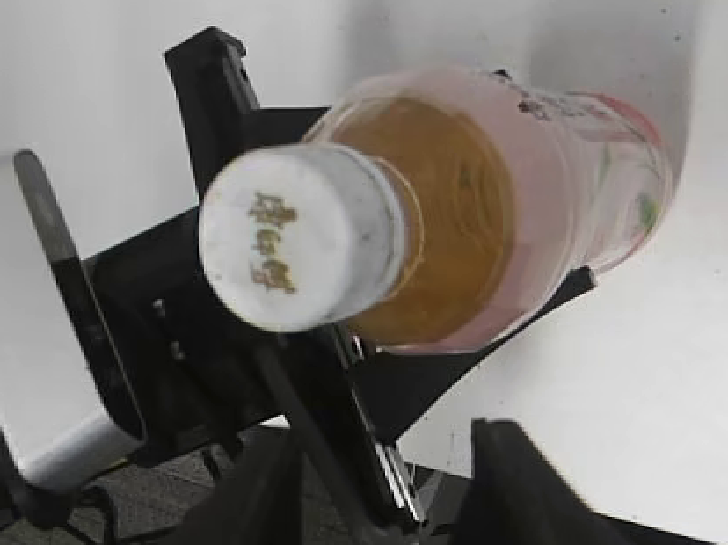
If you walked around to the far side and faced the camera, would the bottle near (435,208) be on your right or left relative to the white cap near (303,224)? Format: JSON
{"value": "left"}
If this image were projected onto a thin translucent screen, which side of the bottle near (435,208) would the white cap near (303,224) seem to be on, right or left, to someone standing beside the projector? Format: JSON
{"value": "left"}
